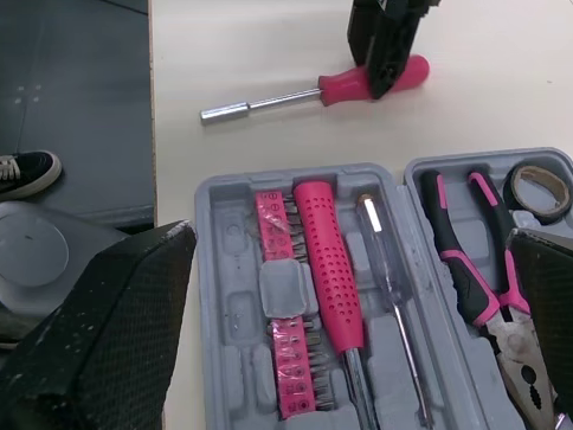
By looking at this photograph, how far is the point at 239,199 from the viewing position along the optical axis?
0.956 feet

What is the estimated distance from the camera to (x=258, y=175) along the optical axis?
0.934 feet

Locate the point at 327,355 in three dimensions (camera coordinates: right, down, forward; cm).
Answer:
(2.1, 7.3, 23.9)

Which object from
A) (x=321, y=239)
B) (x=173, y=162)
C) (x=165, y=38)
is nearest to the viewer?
(x=321, y=239)

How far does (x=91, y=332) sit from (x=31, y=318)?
0.312 metres

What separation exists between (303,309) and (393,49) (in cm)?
18.5

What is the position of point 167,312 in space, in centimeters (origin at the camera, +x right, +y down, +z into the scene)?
(-2.2, 1.8, 8.6)

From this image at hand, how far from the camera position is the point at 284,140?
327 mm

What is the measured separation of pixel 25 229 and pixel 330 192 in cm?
22.8

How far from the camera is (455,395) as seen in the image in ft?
0.721

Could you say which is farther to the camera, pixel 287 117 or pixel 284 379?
pixel 287 117

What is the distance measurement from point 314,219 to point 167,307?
0.618 ft

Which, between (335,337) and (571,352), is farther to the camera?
(335,337)

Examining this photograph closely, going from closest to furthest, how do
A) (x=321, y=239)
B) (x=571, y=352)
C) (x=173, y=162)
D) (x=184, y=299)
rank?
(x=571, y=352), (x=184, y=299), (x=321, y=239), (x=173, y=162)

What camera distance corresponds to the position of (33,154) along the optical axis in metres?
1.120

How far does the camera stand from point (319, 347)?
24.1 cm

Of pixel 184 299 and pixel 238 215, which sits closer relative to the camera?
pixel 184 299

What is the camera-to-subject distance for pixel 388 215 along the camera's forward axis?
0.272 metres

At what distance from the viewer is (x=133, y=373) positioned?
0.071 meters

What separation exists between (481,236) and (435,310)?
2.54 inches

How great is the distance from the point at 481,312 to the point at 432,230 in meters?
0.055

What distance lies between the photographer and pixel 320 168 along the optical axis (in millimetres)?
288

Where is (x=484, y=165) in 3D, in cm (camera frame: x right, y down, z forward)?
(13.0, -3.3, 29.4)
